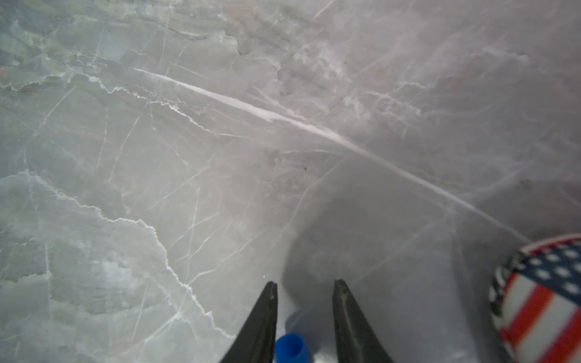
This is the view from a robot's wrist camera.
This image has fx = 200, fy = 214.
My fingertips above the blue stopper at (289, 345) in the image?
Yes.
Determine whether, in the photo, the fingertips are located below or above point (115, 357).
Above.
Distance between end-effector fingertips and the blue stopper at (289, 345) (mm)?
~24 mm.
